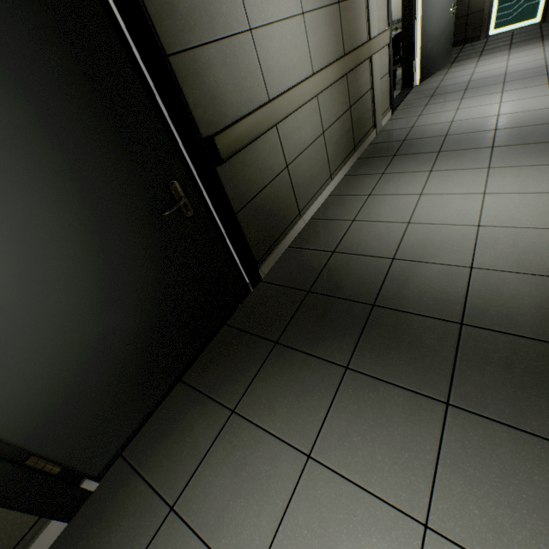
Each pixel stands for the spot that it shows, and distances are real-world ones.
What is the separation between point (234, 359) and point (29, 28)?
184 centimetres

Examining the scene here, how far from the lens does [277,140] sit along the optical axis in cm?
235

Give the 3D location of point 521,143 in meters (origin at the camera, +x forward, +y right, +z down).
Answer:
(2.84, 2.55, -1.36)

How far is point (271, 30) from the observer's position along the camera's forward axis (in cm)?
209

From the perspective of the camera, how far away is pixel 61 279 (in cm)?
123

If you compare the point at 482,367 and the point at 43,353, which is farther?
the point at 482,367

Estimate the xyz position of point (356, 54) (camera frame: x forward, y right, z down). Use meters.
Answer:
(3.21, 0.96, -2.57)

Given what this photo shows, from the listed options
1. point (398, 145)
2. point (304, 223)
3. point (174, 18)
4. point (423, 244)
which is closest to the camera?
point (174, 18)

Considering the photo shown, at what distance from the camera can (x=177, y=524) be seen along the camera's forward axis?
1.27 m

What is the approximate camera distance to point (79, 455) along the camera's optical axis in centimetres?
141

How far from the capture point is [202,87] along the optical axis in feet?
5.51

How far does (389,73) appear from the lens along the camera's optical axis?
4.36 meters

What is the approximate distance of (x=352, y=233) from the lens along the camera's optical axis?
2547 millimetres

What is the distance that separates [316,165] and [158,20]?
1.88 m

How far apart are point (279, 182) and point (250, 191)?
402mm

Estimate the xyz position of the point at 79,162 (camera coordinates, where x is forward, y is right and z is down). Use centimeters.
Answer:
(122, -87, -50)

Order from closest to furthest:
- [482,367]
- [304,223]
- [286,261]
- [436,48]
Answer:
1. [482,367]
2. [286,261]
3. [304,223]
4. [436,48]

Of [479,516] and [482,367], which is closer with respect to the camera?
[479,516]

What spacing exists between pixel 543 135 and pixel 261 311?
342 cm

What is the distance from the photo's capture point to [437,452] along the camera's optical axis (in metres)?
1.19

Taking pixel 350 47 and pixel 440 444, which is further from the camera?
pixel 350 47

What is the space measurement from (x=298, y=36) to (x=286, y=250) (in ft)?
6.03

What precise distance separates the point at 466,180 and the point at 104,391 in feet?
11.0
